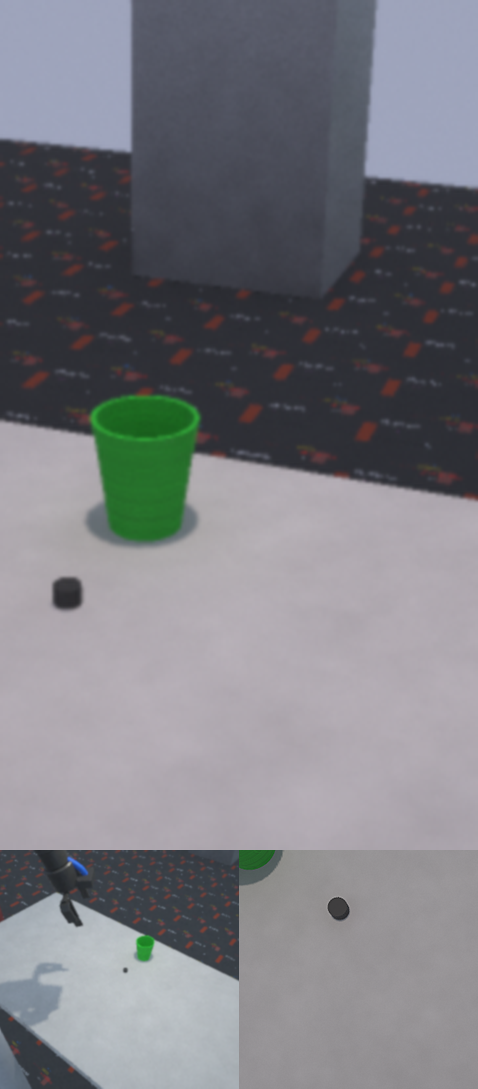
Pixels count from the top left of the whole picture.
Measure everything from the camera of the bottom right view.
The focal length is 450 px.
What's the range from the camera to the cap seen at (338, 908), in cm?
38.0 cm
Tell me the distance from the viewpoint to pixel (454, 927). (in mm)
377 mm
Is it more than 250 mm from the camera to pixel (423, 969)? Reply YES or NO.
YES
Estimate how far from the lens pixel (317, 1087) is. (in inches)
14.8 in
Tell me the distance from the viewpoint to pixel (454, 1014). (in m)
0.368 m
